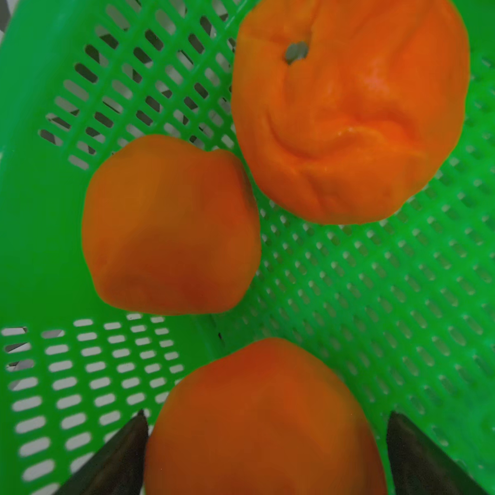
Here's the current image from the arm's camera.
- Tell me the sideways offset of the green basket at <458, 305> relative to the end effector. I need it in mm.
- Looks like 77 mm to the right.
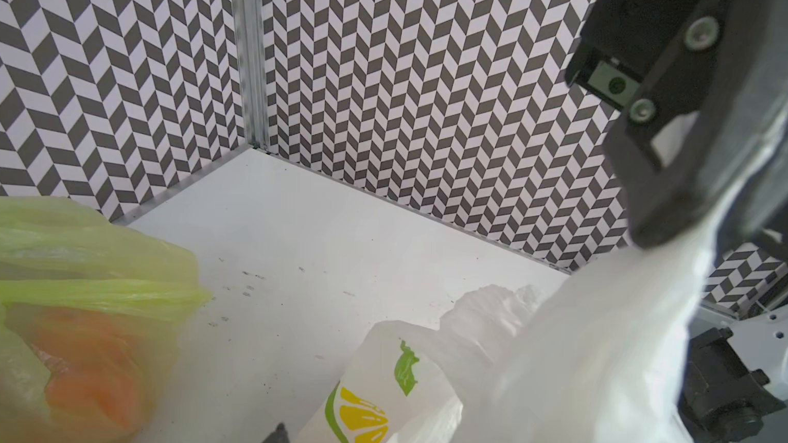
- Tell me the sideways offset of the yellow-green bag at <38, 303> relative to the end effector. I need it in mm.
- Looks like 241 mm to the left.
